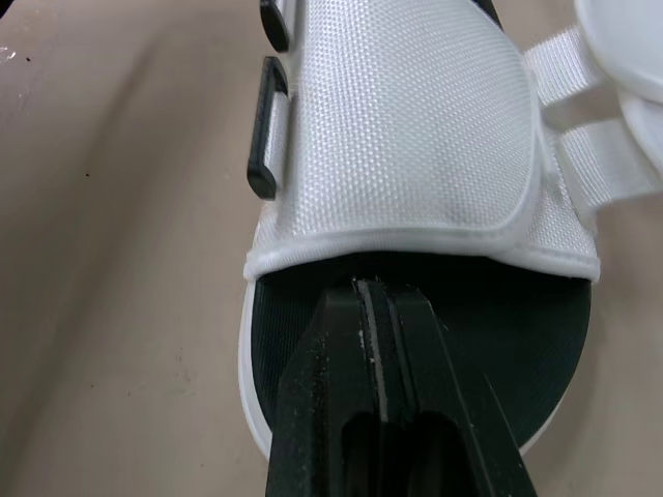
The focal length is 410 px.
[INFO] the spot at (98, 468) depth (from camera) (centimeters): 10.2
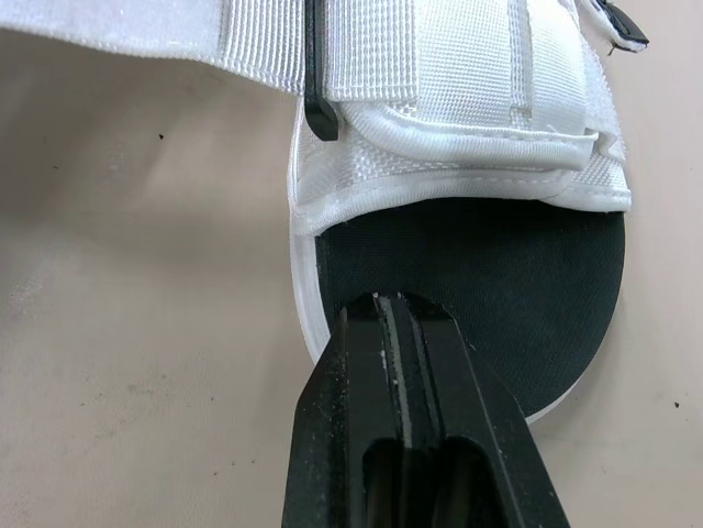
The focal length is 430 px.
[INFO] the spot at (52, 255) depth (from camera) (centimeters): 10.9
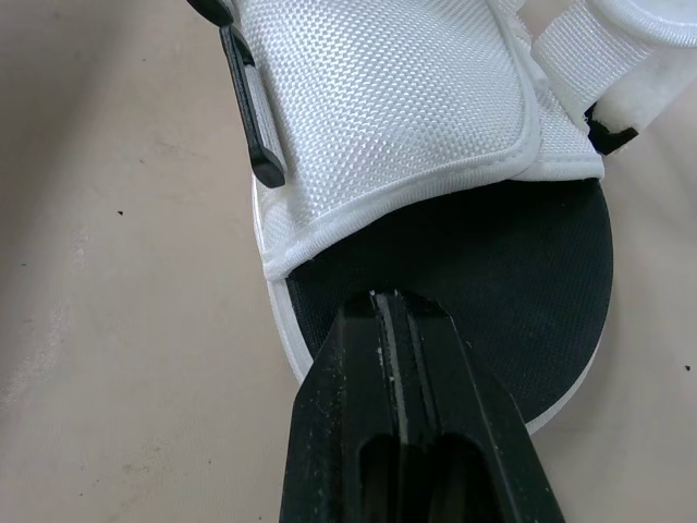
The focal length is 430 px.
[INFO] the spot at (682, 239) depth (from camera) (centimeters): 16.1
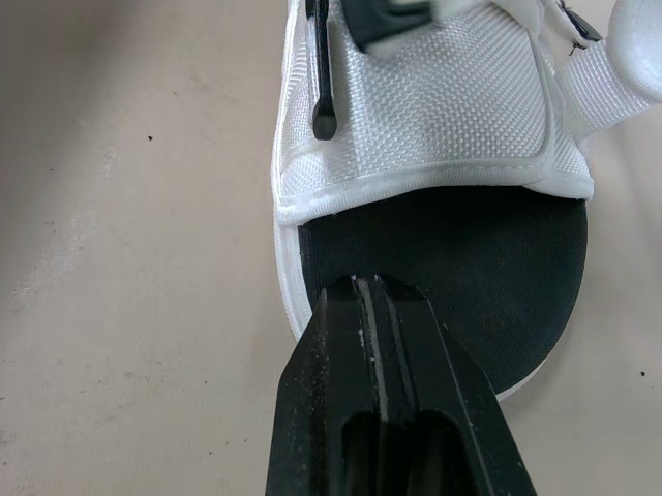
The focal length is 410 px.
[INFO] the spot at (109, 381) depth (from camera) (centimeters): 10.2
